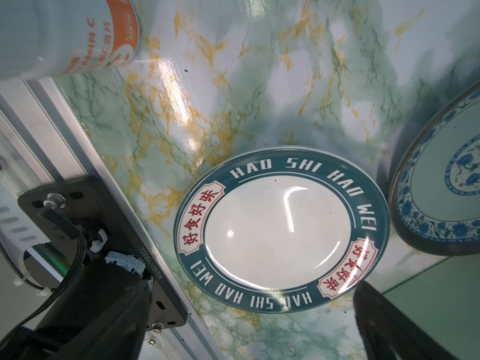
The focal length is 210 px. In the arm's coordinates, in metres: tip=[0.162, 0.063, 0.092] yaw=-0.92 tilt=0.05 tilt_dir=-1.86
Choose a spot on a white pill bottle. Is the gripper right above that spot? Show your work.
White pill bottle: at (4, 39)
Spot straight below the gripper: (244, 186)
Error right in the image ~ -0.068 m
Error up in the image ~ 0.093 m
Image right, in the arm's axes = (cos(yaw), sin(yaw)) = (cos(-0.92), sin(-0.92)) = (0.606, -0.796)
Image up, in the arm's axes = (-sin(yaw), cos(yaw)) = (0.796, 0.606)
Move = error right * image right + error up * image up = -0.068 * (0.606, -0.796) + 0.093 * (0.796, 0.606) = (0.033, 0.110) m
Target = tip + move = (0.162, 0.063) + (0.033, 0.110) = (0.195, 0.173) m
Length of the move = sqrt(0.033**2 + 0.110**2) = 0.115 m
Lined up (within 0.02 m)? 0.115 >= 0.02, so no
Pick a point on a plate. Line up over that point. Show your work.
Plate: at (282, 221)
Spot straight below the gripper: (244, 186)
Error right in the image ~ 0.035 m
Error up in the image ~ -0.039 m
Image right, in the arm's axes = (cos(yaw), sin(yaw)) = (cos(-0.92), sin(-0.92)) = (0.606, -0.796)
Image up, in the arm's axes = (-sin(yaw), cos(yaw)) = (0.796, 0.606)
Move = error right * image right + error up * image up = 0.035 * (0.606, -0.796) + (-0.039) * (0.796, 0.606) = (-0.010, -0.051) m
Target = tip + move = (0.162, 0.063) + (-0.010, -0.051) = (0.152, 0.012) m
Length of the move = sqrt((-0.010)**2 + (-0.051)**2) = 0.052 m
Already lined up (within 0.02 m)? 0.052 >= 0.02, so no
